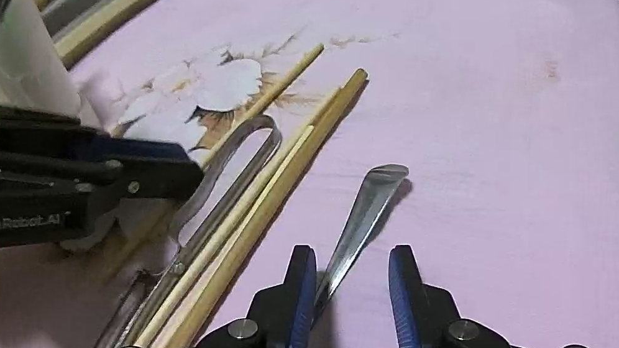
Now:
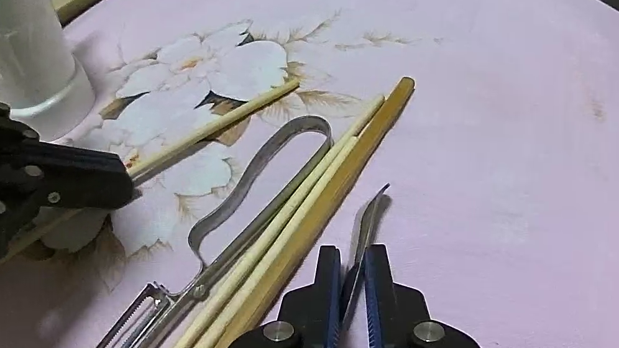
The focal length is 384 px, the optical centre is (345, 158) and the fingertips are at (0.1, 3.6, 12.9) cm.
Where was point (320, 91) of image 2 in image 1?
[291, 94]
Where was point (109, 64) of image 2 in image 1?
[111, 97]
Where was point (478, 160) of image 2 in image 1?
[429, 134]
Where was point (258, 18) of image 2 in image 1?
[236, 40]
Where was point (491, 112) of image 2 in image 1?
[444, 90]
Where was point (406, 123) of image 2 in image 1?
[361, 111]
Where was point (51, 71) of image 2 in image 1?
[60, 107]
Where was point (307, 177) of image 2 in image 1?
[263, 168]
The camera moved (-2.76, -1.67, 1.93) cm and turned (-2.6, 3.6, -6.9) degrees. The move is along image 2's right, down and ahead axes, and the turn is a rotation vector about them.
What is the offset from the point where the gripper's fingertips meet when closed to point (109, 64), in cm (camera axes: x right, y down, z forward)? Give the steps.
Same point in image 1: (111, 97)
Lens distortion: large, but it has little effect on this depth
Without the rotation = (111, 97) rotated by (2.6, -3.6, 6.9) degrees = (85, 45)
Shift in x = 85 - 109 = -24 px
Pixels from centre = 85 - 345 = -260 px
Depth = (focal length × move right - pixels from centre × move ahead) / shift = (384 × (-2.76) - (-260) × 1.93) / (-24) = (-1059.84 - (-501.8)) / (-24) = -558.04 / (-24) = 23.3 cm
Right of the camera ≈ -17.2 cm
Down from the camera ≈ -6.8 cm
From the fingertips = (right, down, depth) - fingertips = (-17.2, -6.8, 23.3) - (0.1, 3.6, 12.9) = (-17.3, -10.4, 10.4) cm
Is that point where the fingertips would close? no
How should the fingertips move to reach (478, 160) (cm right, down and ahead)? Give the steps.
Same point in image 1: (429, 134)
Lens distortion: small
Without the rotation = (429, 134) rotated by (2.6, -3.6, 6.9) degrees = (408, 126)
Shift in x = 408 - 478 = -70 px
Pixels from centre = 408 - 345 = 63 px
Depth = (focal length × move right - pixels from centre × move ahead) / shift = (384 × (-2.76) - 63 × 1.93) / (-70) = (-1059.84 - 121.59) / (-70) = -1181.43 / (-70) = 16.9 cm
Right of the camera ≈ 6.1 cm
Down from the camera ≈ 0.1 cm
From the fingertips = (right, down, depth) - fingertips = (6.1, 0.1, 16.9) - (0.1, 3.6, 12.9) = (6.0, -3.5, 4.0) cm
Is that point where the fingertips would close? no
